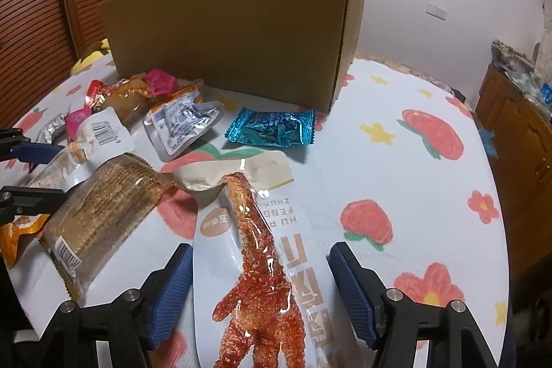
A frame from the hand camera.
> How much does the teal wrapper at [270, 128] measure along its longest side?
I'd guess 6.3 cm.
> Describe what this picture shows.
A gripper is positioned around a snack pouch picturing a chicken foot, on a table with a white fruit-and-flower cloth, with other wrapped snacks and a cardboard box behind it.
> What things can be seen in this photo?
In view are several packaged snacks, a cardboard box, a patterned tablecloth, gripper jaws and some brown wooden furniture.
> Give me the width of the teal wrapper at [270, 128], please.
That'd be about 2.6 cm.
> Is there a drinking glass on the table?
No, there is no drinking glass on the table.
